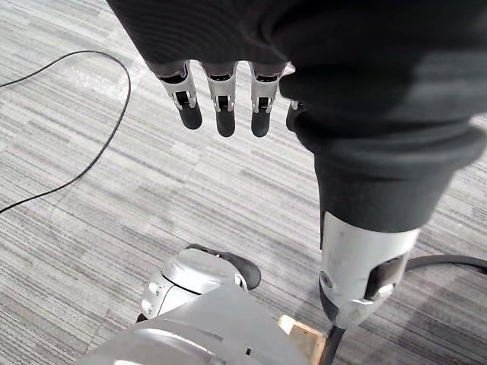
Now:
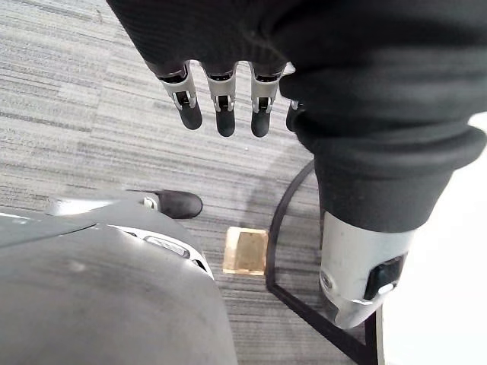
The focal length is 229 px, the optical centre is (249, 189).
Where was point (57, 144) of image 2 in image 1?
[156, 188]
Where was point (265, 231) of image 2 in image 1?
[321, 334]
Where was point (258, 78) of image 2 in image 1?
on the gripper
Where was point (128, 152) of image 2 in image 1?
[207, 208]
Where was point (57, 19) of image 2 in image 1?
hidden
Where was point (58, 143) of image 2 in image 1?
[158, 187]
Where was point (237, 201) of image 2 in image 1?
[296, 286]
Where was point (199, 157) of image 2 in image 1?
[269, 228]
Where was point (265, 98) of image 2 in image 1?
on the gripper
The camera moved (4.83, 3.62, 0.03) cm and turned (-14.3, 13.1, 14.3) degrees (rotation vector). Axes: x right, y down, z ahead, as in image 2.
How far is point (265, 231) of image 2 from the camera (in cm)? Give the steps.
Same point in image 1: (321, 334)
Lens distortion: small
Without the rotation = (321, 334) rotated by (14.3, -13.1, -14.3) degrees = (284, 247)
Disparity in x = 284 - 265 = 19 px
Pixels from centre = 284 - 249 = 35 px
Depth = (focal length * move right - pixels from centre * move ahead) / disparity = (229 * 4.83 - 35 * 0.03) / 19 = (1106.07 - 1.05) / 19 = 1105.02 / 19 = 58.2 cm
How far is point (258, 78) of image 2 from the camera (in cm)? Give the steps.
Same point in image 1: it moves with the camera, so can't triangulate
Depth by eye ≈ 15.0 cm
